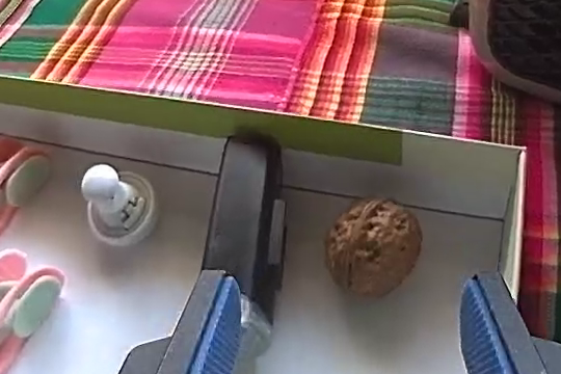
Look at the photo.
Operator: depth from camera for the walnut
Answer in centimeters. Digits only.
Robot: 17.7
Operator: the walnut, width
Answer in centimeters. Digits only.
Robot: 2.6
